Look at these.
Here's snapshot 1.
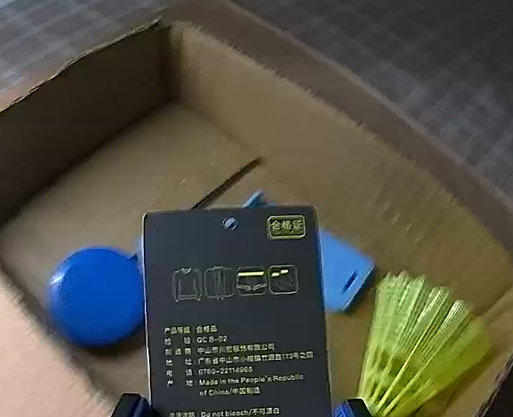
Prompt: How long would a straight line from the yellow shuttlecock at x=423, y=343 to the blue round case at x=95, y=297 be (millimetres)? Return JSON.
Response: {"result_mm": 155}

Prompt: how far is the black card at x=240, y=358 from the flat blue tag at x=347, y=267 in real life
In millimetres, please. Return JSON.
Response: {"result_mm": 140}

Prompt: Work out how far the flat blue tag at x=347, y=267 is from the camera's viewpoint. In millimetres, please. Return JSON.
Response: {"result_mm": 242}

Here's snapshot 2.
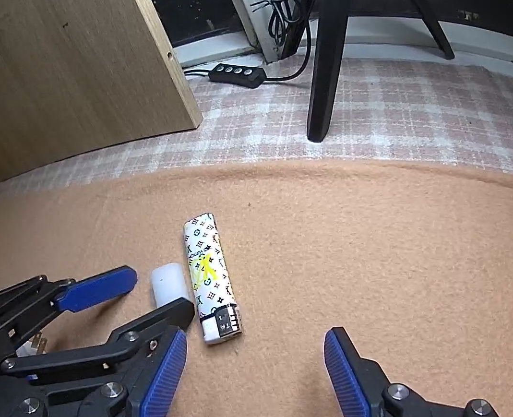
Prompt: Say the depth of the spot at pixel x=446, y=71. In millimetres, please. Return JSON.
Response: {"result_mm": 221}

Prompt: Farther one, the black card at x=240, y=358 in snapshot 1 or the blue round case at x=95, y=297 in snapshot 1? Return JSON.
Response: {"result": "blue round case"}

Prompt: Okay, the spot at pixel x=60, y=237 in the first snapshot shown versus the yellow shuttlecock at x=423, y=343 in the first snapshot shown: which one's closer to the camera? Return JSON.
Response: {"result": "yellow shuttlecock at x=423, y=343 in the first snapshot shown"}

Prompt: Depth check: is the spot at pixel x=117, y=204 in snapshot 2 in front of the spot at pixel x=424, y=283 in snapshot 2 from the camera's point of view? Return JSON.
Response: {"result": false}

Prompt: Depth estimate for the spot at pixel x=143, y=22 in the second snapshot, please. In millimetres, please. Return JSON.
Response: {"result_mm": 190}

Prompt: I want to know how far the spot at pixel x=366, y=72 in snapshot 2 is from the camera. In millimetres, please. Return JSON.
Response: {"result_mm": 244}

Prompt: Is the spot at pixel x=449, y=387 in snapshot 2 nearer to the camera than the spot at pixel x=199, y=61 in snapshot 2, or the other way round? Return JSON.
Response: {"result": "spot at pixel x=449, y=387 in snapshot 2"}

